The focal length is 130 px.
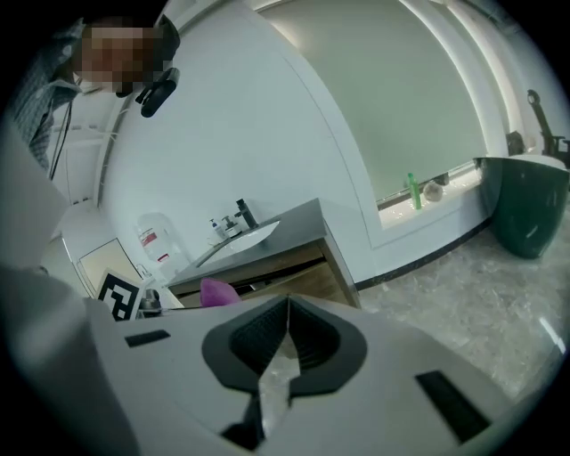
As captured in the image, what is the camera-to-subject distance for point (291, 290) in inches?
14.04

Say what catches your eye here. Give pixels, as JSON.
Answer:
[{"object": "red-and-white label", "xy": [149, 240]}, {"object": "white container", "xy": [159, 222]}]

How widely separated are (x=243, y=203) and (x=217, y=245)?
38.5 cm

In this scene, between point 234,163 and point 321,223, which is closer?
point 321,223

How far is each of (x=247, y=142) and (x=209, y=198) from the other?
45.5 cm

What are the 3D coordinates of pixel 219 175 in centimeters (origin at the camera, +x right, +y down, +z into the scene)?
(-42.8, -33.4, 78.6)

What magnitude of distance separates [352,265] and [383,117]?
1.025m

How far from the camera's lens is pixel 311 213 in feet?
1.577

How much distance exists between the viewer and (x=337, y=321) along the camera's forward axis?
6.2 cm

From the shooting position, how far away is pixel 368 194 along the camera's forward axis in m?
0.667

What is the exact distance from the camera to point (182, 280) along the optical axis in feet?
1.570

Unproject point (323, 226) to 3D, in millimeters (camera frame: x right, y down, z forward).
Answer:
(88, -2, 303)

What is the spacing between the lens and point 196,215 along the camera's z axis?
0.932 m

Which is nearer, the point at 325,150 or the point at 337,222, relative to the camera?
the point at 325,150

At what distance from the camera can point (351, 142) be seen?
1.942 ft

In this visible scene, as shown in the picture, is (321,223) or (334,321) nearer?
(334,321)

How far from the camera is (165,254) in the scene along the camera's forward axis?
97.9cm

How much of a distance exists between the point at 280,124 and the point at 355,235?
0.774m
